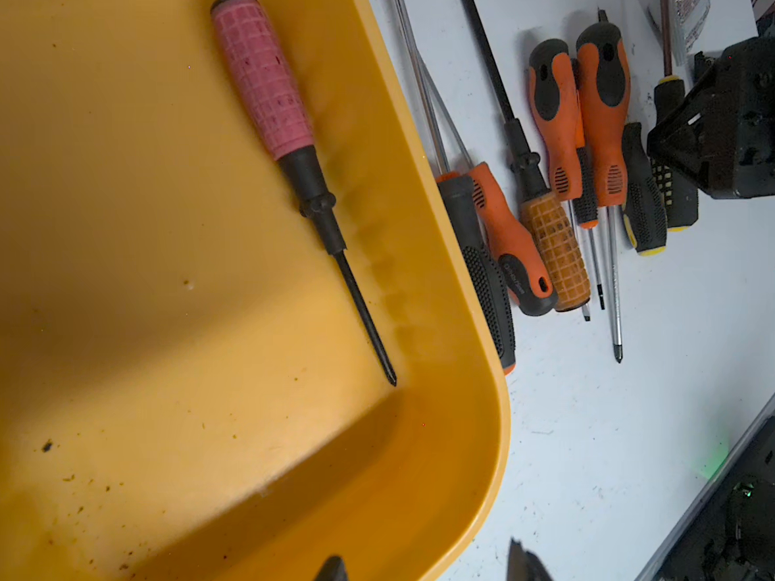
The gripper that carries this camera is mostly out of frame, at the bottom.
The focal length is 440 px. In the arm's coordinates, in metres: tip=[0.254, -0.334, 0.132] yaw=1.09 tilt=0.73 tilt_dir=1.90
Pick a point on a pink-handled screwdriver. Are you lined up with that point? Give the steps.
Pink-handled screwdriver: at (264, 77)
Spot straight below the gripper: (292, 456)
Offset right in the image ≈ -0.017 m
Offset up in the image ≈ 0.140 m
Image right, in the arm's axes = (cos(yaw), sin(yaw)) = (cos(1.09), sin(1.09)) = (0.462, 0.887)
Image up, in the arm's axes = (-sin(yaw), cos(yaw)) = (-0.887, 0.462)
Move = offset right × image right + offset up × image up = -0.017 × (0.462, 0.887) + 0.140 × (-0.887, 0.462) = (-0.132, 0.050) m
Target = tip + move = (0.254, -0.334) + (-0.132, 0.050) = (0.122, -0.284) m
Distance to move = √((-0.132)² + 0.050²) = 0.141 m
Lined up (within 0.02 m)? 0.141 ≥ 0.02, so no
